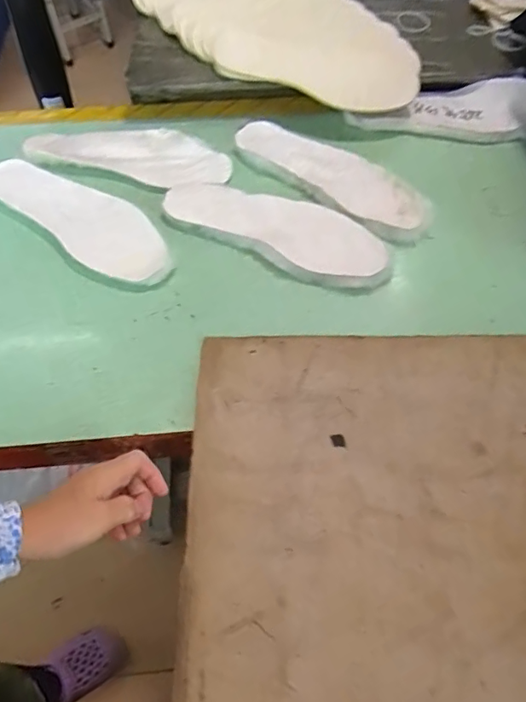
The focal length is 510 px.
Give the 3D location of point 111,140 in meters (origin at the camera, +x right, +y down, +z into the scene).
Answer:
(-0.209, -0.290, 0.698)

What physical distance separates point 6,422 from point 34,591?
2.433 feet

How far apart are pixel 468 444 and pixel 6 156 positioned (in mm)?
672

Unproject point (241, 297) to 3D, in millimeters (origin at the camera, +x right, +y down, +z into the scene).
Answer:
(-24, -61, 585)

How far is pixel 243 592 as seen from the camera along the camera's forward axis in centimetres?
42.4

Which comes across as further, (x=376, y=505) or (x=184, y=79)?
(x=184, y=79)

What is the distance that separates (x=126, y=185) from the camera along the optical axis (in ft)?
2.174

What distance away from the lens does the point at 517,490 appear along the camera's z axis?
467 millimetres

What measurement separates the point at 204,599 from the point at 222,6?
81.7 cm

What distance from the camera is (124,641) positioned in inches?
40.25

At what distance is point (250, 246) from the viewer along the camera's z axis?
1.976 feet

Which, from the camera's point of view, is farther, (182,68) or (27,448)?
(182,68)

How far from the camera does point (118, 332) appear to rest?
0.564 m

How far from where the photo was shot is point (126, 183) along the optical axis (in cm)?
66.6

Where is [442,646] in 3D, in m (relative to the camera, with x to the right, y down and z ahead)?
(0.145, 0.238, 0.409)

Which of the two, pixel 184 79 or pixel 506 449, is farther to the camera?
pixel 184 79

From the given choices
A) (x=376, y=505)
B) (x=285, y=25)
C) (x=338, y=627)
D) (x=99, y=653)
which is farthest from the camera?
(x=99, y=653)

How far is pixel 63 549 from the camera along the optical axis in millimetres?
378

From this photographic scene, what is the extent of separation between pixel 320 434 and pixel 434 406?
0.119m

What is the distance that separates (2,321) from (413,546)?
48.9 cm

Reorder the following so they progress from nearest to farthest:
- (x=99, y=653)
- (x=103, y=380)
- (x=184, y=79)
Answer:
(x=103, y=380), (x=184, y=79), (x=99, y=653)

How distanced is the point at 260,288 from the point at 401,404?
8.12 inches

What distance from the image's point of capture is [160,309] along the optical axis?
57.7 cm
